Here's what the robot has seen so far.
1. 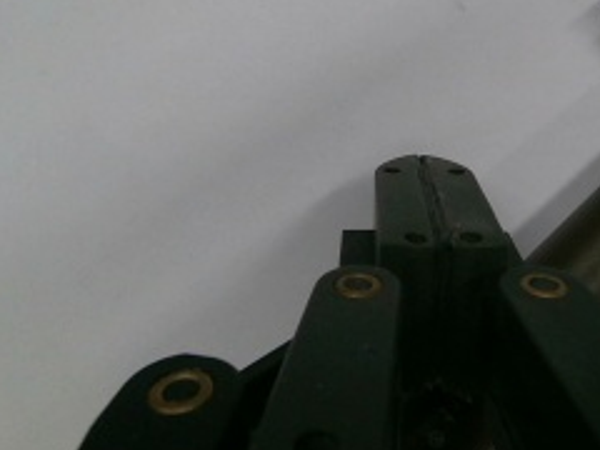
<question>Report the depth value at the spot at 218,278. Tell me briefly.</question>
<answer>Roughly 11.8 centimetres from the viewpoint.</answer>
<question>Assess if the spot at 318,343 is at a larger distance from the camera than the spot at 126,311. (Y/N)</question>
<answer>N</answer>
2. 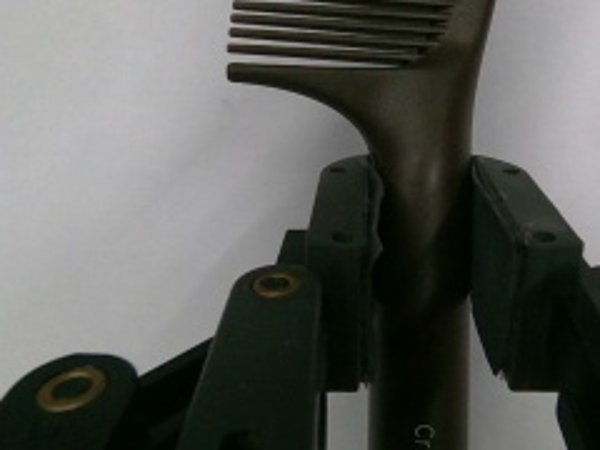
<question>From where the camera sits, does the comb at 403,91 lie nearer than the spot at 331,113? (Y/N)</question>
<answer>Y</answer>
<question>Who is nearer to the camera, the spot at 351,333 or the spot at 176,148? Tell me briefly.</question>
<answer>The spot at 351,333, I think.</answer>
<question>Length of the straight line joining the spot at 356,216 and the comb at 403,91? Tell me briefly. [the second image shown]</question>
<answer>Roughly 2.3 centimetres.</answer>
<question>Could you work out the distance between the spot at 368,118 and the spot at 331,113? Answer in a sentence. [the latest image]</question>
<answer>The distance is about 5.5 centimetres.</answer>
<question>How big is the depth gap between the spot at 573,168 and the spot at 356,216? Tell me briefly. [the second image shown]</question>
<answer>4.6 centimetres farther.</answer>
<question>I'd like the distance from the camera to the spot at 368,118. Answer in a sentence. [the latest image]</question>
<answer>That's 9.0 centimetres.</answer>
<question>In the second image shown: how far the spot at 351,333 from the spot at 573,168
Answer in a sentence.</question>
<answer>It comes to 8.5 centimetres.</answer>
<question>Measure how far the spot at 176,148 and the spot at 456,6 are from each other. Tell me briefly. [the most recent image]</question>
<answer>Around 8.8 centimetres, point to point.</answer>
